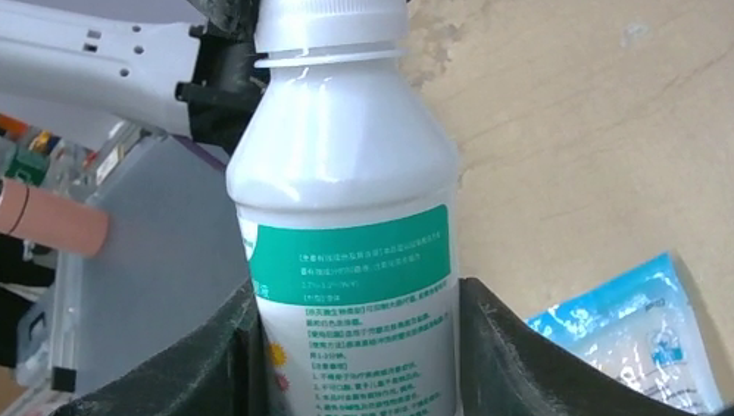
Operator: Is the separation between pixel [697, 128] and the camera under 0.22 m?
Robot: no
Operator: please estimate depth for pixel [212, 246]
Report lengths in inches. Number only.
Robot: 24.8
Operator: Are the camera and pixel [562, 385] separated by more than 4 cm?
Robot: yes
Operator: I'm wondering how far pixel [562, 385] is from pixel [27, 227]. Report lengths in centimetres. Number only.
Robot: 81.0
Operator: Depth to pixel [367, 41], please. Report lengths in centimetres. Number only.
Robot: 10.9
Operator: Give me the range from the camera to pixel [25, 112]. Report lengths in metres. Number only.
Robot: 0.965
